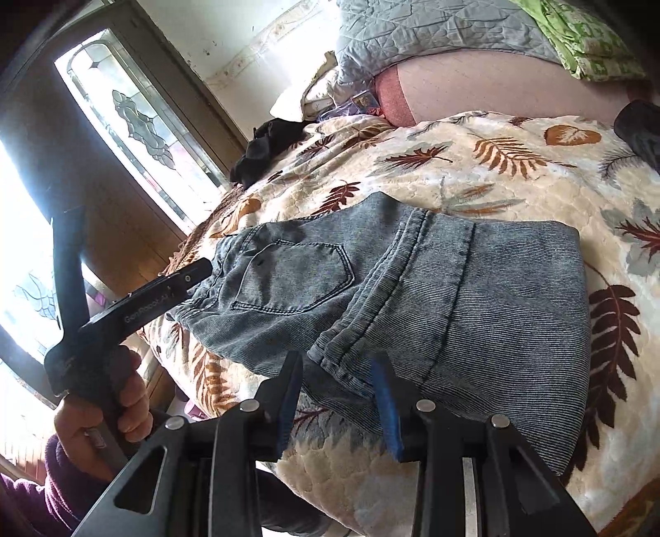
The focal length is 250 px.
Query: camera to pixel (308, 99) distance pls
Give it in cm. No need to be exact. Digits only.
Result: 62
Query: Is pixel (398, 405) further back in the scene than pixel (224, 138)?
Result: no
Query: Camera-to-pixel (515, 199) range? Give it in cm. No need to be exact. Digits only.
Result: 22
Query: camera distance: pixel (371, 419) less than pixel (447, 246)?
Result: yes
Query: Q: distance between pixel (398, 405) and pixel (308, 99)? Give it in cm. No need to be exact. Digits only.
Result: 84
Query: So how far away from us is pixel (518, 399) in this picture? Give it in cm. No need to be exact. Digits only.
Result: 11
